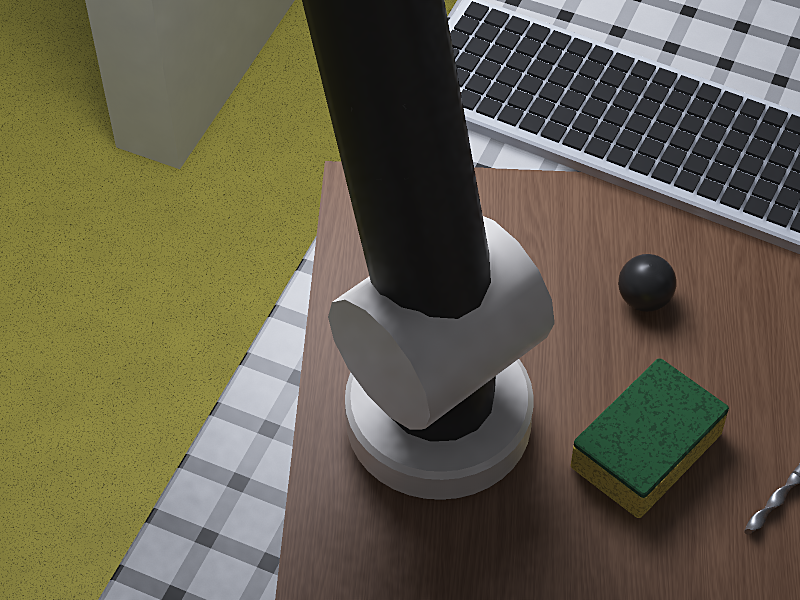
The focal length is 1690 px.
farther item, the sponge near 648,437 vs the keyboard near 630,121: keyboard
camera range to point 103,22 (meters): 2.26
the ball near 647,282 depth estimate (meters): 1.23
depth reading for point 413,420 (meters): 1.09
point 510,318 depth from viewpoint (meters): 1.08
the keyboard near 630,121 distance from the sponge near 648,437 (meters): 0.31
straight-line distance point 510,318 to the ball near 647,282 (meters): 0.19
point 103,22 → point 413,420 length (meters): 1.32
